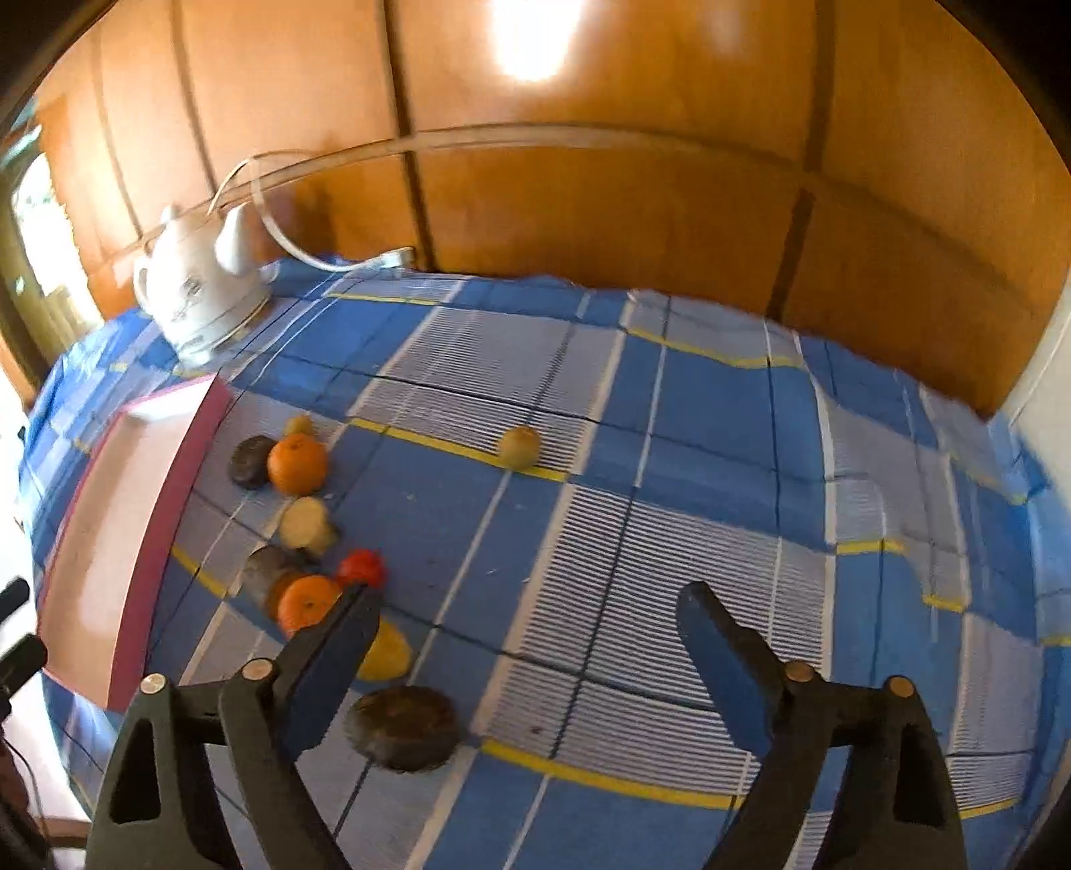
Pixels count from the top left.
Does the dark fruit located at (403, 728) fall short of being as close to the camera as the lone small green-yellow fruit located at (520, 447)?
No
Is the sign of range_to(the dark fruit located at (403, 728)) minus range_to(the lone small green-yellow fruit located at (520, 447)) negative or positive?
Negative
